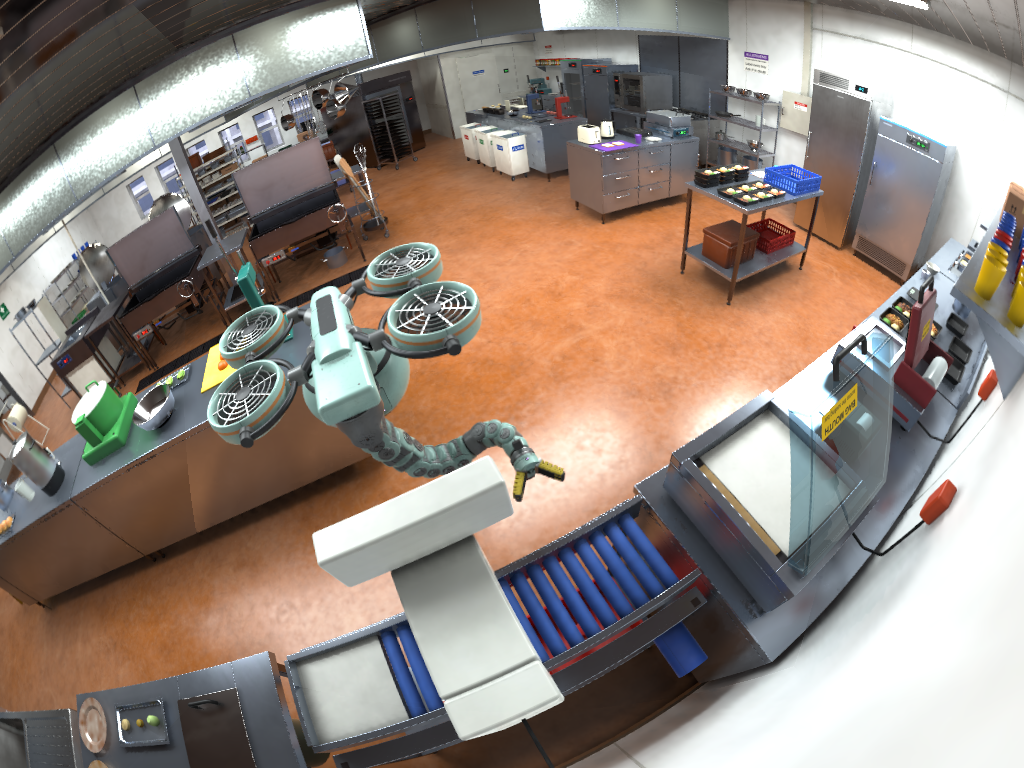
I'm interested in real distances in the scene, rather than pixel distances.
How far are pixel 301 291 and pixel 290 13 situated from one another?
3018 millimetres

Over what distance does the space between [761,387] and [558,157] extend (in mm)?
4486

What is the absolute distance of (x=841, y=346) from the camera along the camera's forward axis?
130.9 centimetres

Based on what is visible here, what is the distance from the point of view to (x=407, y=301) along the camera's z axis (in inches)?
42.43

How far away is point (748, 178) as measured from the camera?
2973mm

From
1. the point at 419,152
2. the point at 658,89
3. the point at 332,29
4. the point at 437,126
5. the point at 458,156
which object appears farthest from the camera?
the point at 437,126

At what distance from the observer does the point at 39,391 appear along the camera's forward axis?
407.7 centimetres

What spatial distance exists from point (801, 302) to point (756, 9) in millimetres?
4311

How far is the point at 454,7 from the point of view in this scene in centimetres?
347.2

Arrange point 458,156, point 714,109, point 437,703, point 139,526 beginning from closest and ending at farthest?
point 437,703 < point 139,526 < point 714,109 < point 458,156

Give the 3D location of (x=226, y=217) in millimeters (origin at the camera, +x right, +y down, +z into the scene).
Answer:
(-5274, -3075, 6035)

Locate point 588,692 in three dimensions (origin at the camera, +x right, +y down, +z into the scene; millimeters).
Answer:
(333, 1342, 1452)

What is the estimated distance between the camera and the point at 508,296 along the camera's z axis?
357.2 centimetres

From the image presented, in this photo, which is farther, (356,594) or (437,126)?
(437,126)

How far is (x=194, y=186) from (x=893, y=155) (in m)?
7.50

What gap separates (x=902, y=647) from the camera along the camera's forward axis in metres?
0.29

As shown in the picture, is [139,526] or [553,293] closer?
[139,526]

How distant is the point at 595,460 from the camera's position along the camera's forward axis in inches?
91.07

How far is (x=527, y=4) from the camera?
3083mm

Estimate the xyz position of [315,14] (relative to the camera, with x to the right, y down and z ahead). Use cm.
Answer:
(-162.5, -305.6, 221.4)

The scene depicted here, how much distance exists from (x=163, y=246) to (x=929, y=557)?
603.3 cm

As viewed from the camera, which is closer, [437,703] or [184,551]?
[437,703]

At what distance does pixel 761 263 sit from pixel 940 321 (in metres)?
1.78
